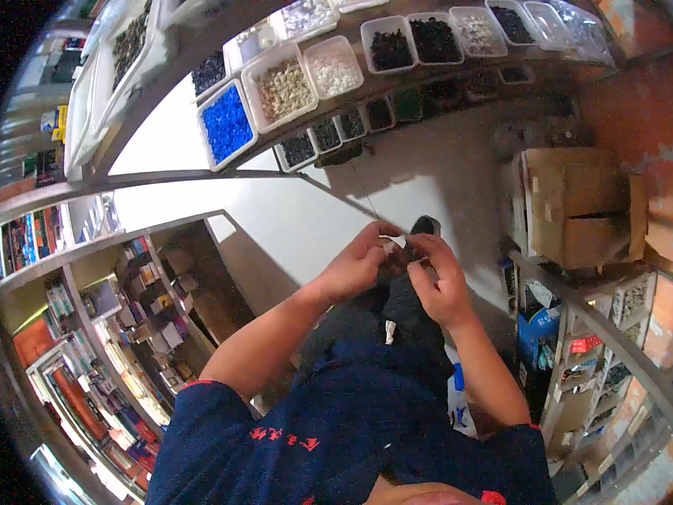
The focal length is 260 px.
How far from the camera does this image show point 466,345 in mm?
338

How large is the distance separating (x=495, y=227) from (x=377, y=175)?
0.652 meters

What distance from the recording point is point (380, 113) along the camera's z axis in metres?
0.949

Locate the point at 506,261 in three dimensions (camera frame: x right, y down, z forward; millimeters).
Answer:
(823, 41, 1063)

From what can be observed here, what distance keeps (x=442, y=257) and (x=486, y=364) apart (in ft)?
0.628

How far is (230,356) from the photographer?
0.331 m

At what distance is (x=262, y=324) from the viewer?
1.171 feet

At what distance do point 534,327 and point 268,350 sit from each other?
1.123 m

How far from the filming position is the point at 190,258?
1428 mm

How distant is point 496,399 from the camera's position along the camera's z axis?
29.4 centimetres

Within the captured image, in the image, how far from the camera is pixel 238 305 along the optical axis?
1.443m

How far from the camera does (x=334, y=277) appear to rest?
36.1cm

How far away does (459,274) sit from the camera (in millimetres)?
345

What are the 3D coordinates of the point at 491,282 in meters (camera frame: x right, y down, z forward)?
(0.840, 0.160, 1.212)

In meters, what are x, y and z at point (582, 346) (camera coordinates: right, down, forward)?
(0.741, 0.292, 0.475)
